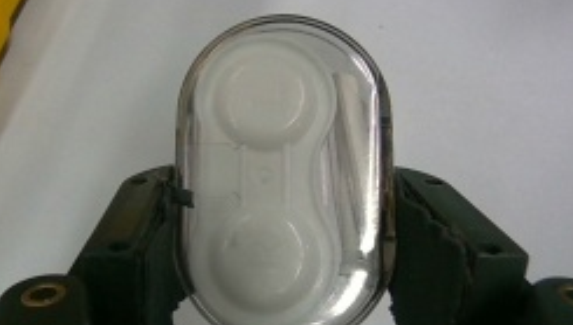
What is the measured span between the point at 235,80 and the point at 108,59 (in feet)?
0.645

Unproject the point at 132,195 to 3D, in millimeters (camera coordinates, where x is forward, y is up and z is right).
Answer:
(89, -6, -28)

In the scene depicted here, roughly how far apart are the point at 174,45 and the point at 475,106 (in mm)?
149

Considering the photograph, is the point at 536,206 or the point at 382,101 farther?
the point at 536,206

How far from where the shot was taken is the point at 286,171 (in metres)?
0.081

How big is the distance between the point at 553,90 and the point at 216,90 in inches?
8.40

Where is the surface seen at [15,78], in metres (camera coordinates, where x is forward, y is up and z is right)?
(0.253, 0.044, -0.141)

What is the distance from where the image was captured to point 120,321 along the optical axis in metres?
0.070

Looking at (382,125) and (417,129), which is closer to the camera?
(382,125)

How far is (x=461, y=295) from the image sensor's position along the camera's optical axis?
7.2cm

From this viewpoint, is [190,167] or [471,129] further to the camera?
[471,129]

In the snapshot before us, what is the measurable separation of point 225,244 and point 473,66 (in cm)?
20.8

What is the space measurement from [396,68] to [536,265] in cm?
10.7

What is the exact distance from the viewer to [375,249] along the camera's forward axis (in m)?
0.085

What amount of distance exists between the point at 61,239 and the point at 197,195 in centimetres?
17.0

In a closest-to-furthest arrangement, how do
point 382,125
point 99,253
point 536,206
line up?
point 99,253
point 382,125
point 536,206

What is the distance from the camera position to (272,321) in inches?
3.00

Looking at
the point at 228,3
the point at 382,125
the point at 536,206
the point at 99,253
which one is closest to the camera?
the point at 99,253

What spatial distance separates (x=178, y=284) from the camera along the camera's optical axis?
0.089 m

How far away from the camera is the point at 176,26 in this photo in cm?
26.3

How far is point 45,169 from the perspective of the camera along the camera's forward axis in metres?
0.235

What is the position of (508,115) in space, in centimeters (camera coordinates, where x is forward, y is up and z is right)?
(24.3, 2.1, 10.0)

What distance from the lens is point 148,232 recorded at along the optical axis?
0.249 ft
